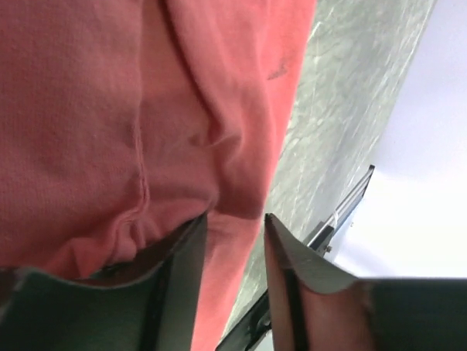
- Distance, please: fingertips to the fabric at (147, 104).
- About 7.3 cm from the fabric.
